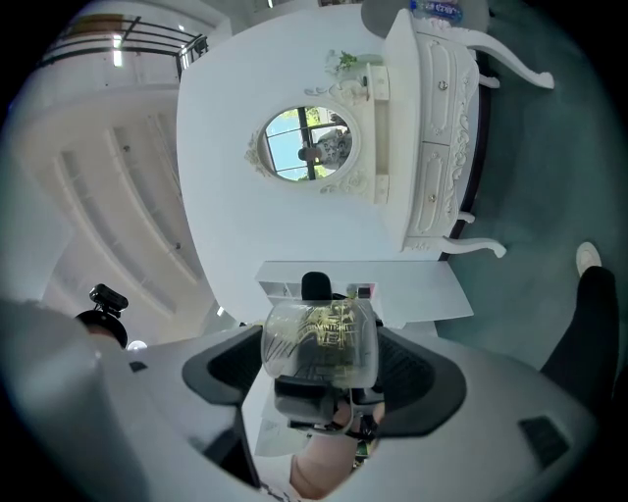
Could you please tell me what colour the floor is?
The floor is a dark grey-green.
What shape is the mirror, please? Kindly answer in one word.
Oval
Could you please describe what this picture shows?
A wide fisheye view, turned on its side, shows a gripper device in the foreground of a room with an ornate dressing table and a mirror, with part of a person visible at the edge.
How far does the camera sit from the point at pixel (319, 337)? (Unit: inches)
4 inches
